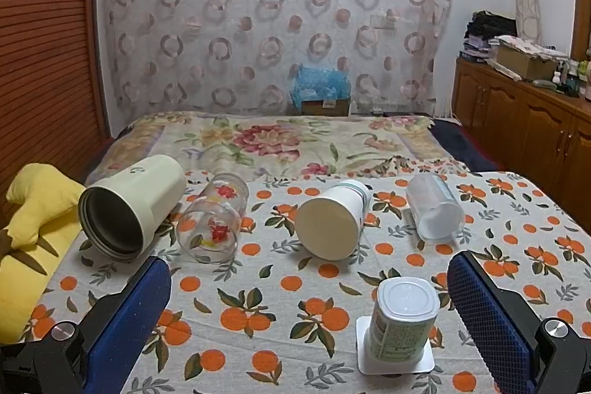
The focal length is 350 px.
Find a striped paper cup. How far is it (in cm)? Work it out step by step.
Location: (333, 219)
Edge pixels: (297, 207), (362, 226)
Span in pixels = √((362 − 297)² + (226 − 207)²) = 68 px
True span ≈ 6.8 cm
Distance = focal length × true span ÷ span in pixels = 350 × 6.8 ÷ 68 = 35.0 cm
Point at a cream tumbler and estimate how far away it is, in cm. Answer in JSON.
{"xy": [131, 210], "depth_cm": 30.0}
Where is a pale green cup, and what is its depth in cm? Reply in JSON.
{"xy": [403, 317], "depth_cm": 21.3}
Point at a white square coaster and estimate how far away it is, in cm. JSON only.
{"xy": [371, 366], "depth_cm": 23.4}
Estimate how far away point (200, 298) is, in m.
0.30
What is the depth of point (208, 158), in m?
1.18
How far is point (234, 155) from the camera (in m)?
1.21
